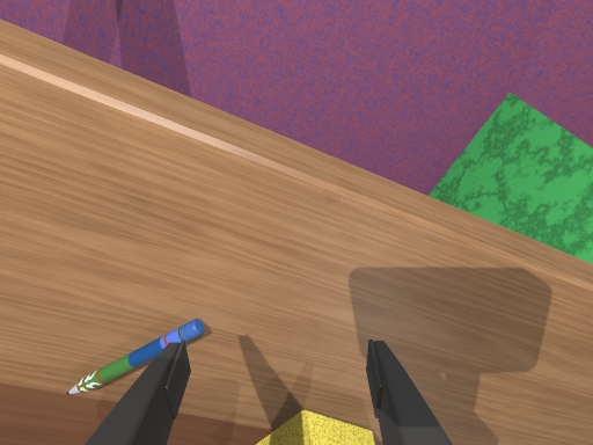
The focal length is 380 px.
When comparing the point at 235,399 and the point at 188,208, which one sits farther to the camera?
the point at 235,399

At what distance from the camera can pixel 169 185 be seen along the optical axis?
0.14 metres

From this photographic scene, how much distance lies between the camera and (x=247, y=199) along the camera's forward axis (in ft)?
0.47

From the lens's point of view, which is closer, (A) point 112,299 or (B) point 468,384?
(A) point 112,299

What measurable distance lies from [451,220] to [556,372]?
139 mm

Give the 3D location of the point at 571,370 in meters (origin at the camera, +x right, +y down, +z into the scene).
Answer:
(0.164, 0.088, 0.224)

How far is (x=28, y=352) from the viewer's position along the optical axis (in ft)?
0.65

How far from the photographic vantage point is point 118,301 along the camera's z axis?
17.6cm

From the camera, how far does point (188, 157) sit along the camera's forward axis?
0.13 meters

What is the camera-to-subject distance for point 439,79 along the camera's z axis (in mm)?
1026

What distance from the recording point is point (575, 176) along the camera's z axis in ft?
2.58

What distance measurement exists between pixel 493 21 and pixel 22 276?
112.5 centimetres

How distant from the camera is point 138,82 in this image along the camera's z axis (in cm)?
13.7

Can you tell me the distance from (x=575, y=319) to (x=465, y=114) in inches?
40.31

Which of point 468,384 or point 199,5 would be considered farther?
point 199,5

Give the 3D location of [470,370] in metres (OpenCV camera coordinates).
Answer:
(0.102, 0.087, 0.221)

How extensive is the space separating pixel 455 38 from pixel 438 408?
0.98 metres

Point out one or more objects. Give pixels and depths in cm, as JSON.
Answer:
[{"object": "pen", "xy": [138, 357], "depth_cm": 19.0}]
